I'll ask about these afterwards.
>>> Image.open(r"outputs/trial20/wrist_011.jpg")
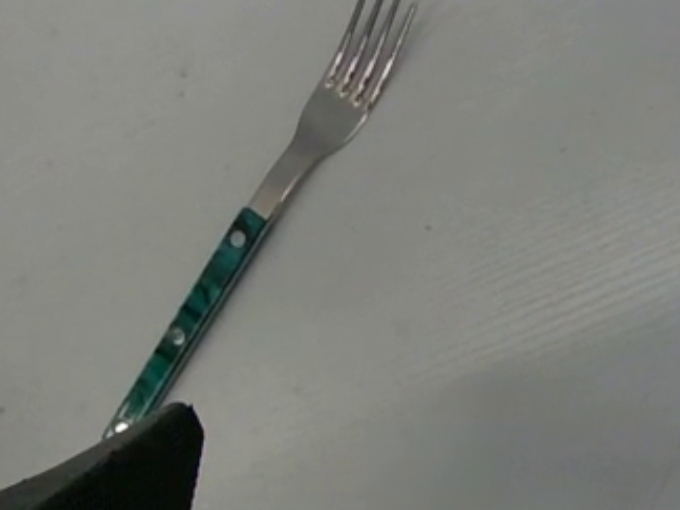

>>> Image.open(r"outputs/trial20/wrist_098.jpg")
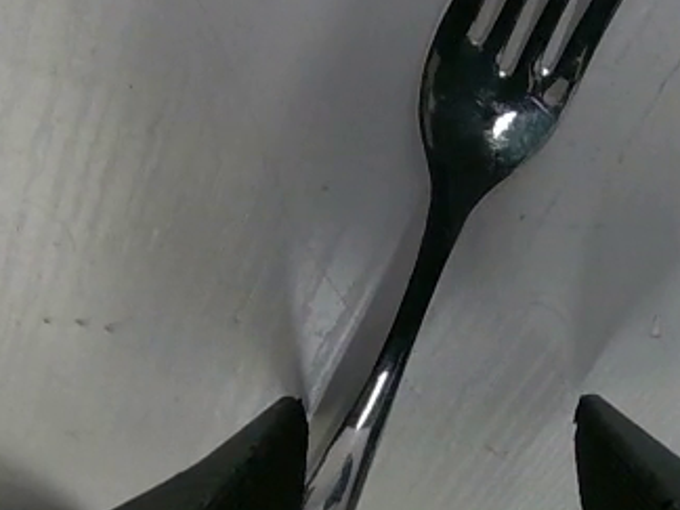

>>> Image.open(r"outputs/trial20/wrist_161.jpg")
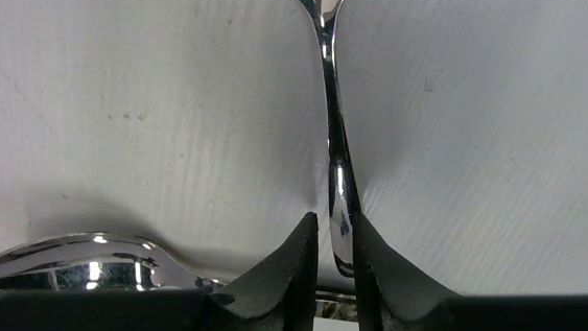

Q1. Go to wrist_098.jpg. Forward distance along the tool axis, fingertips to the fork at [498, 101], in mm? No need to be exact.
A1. 20 mm

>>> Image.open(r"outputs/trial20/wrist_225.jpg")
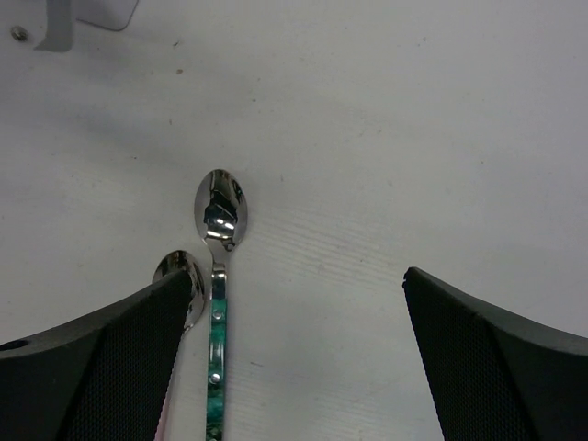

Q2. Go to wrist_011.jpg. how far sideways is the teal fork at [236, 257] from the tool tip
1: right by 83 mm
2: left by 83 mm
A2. 2

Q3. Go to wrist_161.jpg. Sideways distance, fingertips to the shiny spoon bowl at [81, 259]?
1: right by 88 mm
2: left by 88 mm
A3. 2

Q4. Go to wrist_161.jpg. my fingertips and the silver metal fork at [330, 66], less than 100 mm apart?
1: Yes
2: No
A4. 1

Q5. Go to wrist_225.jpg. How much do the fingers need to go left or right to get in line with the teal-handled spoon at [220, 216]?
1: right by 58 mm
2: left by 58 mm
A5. 2

